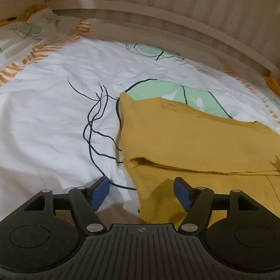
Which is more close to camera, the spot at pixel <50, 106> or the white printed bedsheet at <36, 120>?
the white printed bedsheet at <36, 120>
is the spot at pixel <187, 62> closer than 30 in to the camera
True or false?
true
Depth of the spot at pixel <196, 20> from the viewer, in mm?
738 mm
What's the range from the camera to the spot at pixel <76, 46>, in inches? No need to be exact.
17 in
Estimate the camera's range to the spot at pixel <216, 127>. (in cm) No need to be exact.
24 cm
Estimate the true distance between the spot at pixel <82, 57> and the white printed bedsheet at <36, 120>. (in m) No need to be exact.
0.28 m
